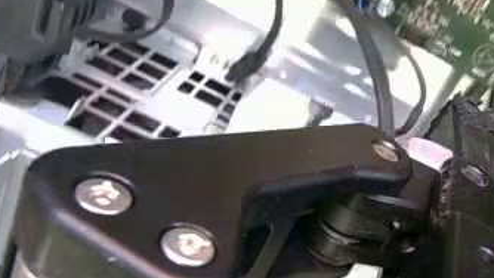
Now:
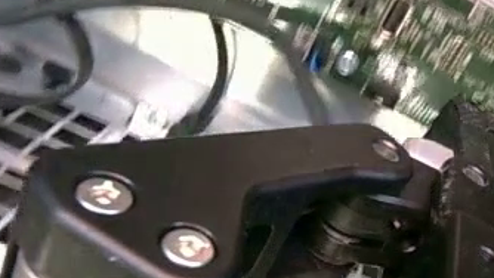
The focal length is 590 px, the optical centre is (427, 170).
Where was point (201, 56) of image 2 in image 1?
[261, 4]
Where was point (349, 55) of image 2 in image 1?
[387, 1]
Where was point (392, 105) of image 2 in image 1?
[422, 44]
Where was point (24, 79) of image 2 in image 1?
[109, 23]
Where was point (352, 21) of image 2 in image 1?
out of view
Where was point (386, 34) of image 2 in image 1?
out of view
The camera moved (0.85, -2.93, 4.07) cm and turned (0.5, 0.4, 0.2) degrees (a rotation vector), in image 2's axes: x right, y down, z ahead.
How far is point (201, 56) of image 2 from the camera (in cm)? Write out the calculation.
Match in image 1: (261, 4)
Lens distortion: small
Corrected for the turn = (261, 4) rotated by (-0.5, -0.4, -0.2) degrees = (256, 10)
Disparity in x = 256 - 201 = 55 px
Pixels from centre = 256 - 427 = -171 px
Depth = (focal length * move right - pixels from centre * move ahead) / disparity = (590 * 0.85 - (-171) * 4.07) / 55 = (501.5 - (-695.97)) / 55 = 1197.47 / 55 = 21.8 cm
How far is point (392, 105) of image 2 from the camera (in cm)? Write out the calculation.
Match in image 1: (422, 44)
Lens distortion: small
Corrected for the turn = (422, 44) rotated by (-0.5, -0.4, -0.2) degrees = (417, 49)
Disparity in y = 49 - 105 = -56 px
Pixels from centre = 49 - 170 = -121 px
Depth = (focal length * move down - pixels from centre * move ahead) / disparity = (590 * (-2.93) - (-121) * 4.07) / (-56) = (-1728.7 - (-492.47)) / (-56) = -1236.23 / (-56) = 22.1 cm
